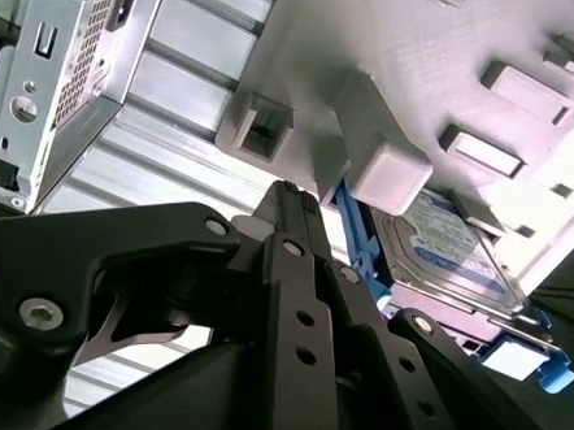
What's the depth to the spot at (x=387, y=173)? No need to be exact.
Answer:
225 mm
From the camera, how far is the spot at (x=95, y=263)? No need to be exact.
Answer:
85 mm
Between the spot at (x=387, y=173) and the spot at (x=321, y=195), what's the distance? No need to be exact.
Answer:
128 mm
How far away does the spot at (x=321, y=195) sit from the point where this was shot? No need to be exact.
Answer:
351 mm
Depth reading at the spot at (x=265, y=138)? No need to be exact.
Answer:
341 mm
What distance is the spot at (x=121, y=91) from the camera at? No need to be exact.
Answer:
341 mm
